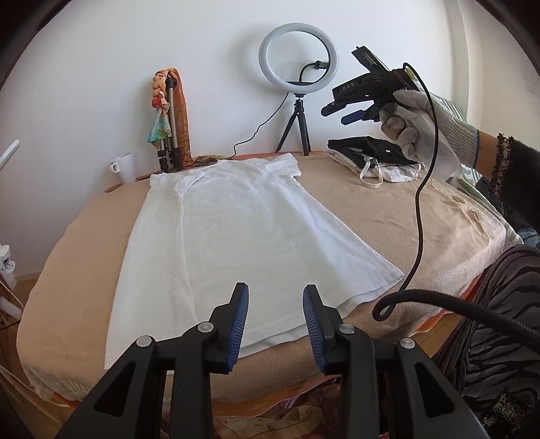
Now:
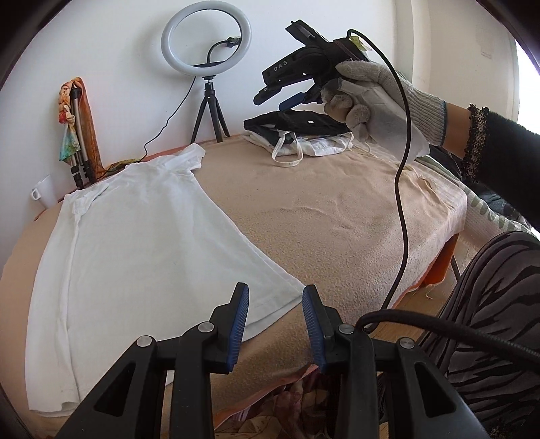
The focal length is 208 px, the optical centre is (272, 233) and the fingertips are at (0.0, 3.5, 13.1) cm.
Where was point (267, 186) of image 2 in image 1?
[360, 200]
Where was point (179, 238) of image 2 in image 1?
[306, 230]
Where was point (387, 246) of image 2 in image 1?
[447, 256]
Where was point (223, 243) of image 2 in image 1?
[342, 237]
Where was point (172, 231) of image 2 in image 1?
[297, 222]
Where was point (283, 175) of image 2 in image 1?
[370, 194]
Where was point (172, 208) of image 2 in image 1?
[289, 204]
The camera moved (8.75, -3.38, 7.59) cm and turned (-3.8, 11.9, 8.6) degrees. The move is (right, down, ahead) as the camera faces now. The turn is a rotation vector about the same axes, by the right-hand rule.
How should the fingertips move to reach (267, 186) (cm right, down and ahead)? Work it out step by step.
Same point in image 1: (360, 200)
Lens distortion: too large to triangulate
Depth ≈ 32.2 cm
Right of the camera = (x - centre x) · depth / focal length = (267 - 272) · 32.2 / 208 = -0.8 cm
Down from the camera = (y - centre y) · depth / focal length = (186 - 233) · 32.2 / 208 = -7.3 cm
From the fingertips = (right, down, depth) - fingertips = (-0.8, -7.3, 32.2) - (0.0, 3.5, 13.1) = (-0.8, -10.8, 19.1) cm
Would the fingertips close on that exact spot? no
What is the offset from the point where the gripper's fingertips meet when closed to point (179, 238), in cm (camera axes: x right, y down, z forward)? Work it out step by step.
Same point in image 1: (306, 230)
Lens distortion: too large to triangulate
Depth ≈ 21.3 cm
Right of the camera ≈ -10.3 cm
Down from the camera ≈ 0.6 cm
From the fingertips = (right, down, depth) - fingertips = (-10.3, 0.6, 21.3) - (0.0, 3.5, 13.1) = (-10.3, -2.9, 8.2) cm
Would the fingertips close on that exact spot? no
